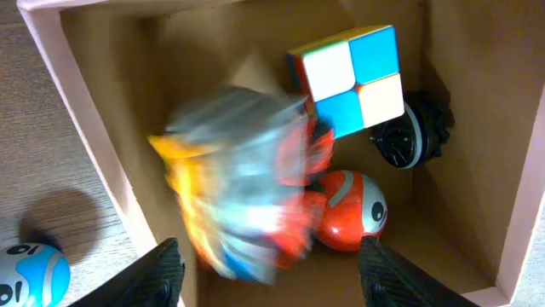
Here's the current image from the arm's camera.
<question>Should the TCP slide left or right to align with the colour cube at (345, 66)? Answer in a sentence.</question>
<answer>It's right for the colour cube at (345, 66).</answer>
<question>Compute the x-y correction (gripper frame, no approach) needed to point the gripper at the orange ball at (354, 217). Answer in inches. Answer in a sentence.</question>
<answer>In the gripper's frame, pointing the fingers straight at the orange ball at (354, 217) calls for a shift of 2.1 in right and 1.8 in down.</answer>
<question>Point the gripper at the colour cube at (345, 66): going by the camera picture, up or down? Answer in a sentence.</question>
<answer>Camera frame says up.</answer>
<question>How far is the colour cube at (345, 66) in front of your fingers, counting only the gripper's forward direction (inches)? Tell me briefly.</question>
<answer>Something like 3.2 in.</answer>
